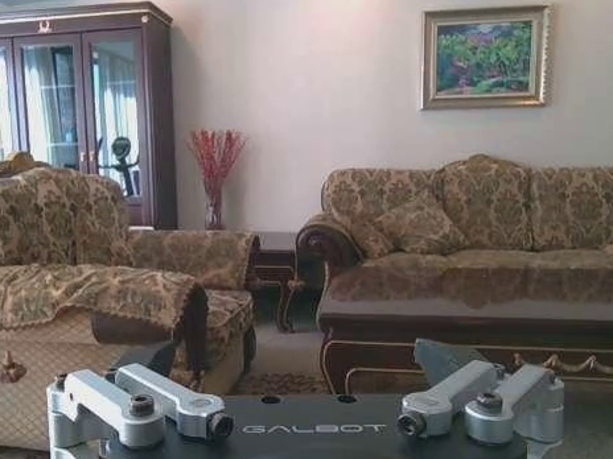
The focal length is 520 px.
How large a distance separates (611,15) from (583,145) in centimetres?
83.7

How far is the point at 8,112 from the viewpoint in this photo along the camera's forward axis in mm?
3561

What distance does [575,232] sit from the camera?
3269 millimetres

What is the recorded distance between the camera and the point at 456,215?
3384 millimetres

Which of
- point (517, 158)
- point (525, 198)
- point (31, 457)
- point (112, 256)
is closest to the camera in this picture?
point (31, 457)

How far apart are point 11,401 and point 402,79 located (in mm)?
3031

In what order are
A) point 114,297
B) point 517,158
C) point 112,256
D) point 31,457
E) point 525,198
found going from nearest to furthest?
point 114,297
point 31,457
point 112,256
point 525,198
point 517,158

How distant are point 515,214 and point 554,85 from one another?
94.1 cm

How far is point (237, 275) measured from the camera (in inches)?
91.40

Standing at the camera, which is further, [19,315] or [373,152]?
[373,152]

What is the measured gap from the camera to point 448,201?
11.179 ft

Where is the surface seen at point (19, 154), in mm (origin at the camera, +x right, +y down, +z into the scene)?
(-1145, -298, 1997)

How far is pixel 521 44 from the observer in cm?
352.3

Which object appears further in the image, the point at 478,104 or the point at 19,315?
the point at 478,104

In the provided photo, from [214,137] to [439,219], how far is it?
1.616m

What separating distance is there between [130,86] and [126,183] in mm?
668

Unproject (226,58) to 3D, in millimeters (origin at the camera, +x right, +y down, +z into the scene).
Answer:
(-580, -1241, 3748)

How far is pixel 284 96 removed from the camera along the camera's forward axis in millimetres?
3736

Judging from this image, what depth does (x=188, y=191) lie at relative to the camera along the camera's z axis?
3.892 m

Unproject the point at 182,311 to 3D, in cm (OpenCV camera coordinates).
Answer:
(-34.8, 23.3, 144.7)

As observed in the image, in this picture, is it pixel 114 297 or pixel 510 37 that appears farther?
pixel 510 37

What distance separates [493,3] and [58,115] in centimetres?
306.9

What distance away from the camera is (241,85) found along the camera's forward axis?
3.761 m
